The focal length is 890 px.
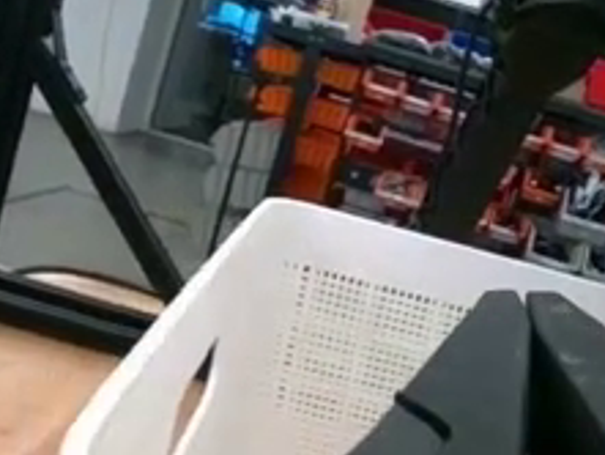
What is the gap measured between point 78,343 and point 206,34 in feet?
14.014

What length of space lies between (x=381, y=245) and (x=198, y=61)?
4.624m

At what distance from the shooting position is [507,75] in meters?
0.616

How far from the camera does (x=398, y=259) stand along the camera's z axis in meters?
0.392

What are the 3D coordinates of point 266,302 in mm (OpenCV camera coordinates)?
(-14, 32, 389)

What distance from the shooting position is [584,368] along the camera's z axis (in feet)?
0.255

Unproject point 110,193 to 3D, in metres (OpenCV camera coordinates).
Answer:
(-0.153, -0.029, 0.752)

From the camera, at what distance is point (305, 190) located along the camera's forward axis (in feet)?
8.037

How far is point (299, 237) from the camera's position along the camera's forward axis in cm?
38.9

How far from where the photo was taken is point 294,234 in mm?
388

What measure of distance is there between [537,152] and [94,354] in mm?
1586

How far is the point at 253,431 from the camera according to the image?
388 mm

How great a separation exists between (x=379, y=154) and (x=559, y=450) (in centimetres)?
223.9

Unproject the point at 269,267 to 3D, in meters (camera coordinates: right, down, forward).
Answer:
(-0.012, 0.016, 0.384)

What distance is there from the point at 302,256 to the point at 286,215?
0.020 metres

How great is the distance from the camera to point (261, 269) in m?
0.383

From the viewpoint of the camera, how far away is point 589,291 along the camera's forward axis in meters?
0.379

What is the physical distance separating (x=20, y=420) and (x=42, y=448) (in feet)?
0.127
